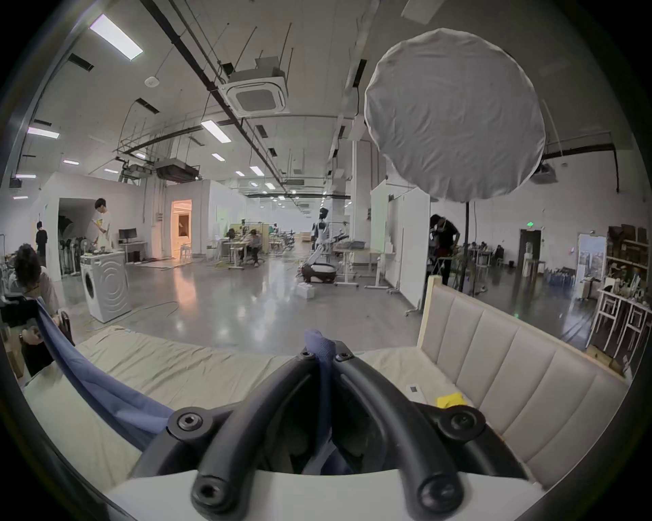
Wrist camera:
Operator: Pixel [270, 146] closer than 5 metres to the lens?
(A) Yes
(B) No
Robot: B
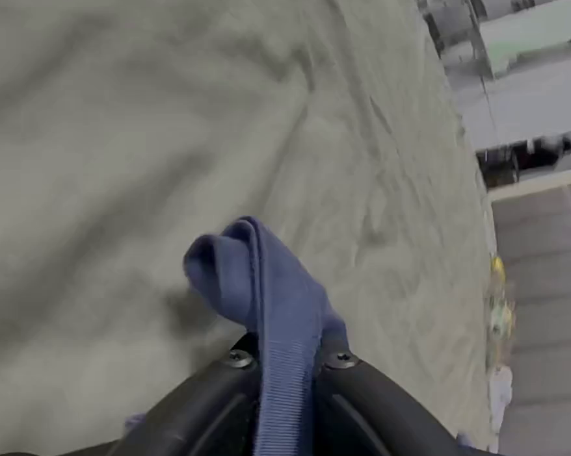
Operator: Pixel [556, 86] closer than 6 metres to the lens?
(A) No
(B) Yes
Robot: B
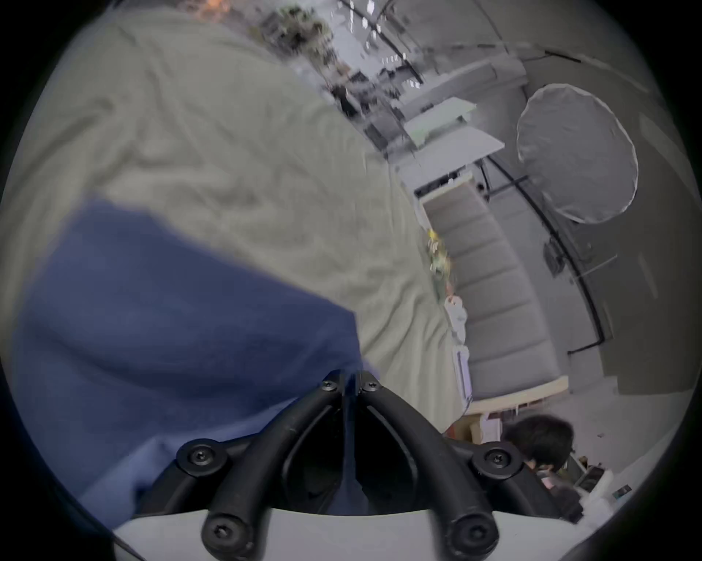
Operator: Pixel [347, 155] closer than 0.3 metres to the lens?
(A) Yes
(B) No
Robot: B
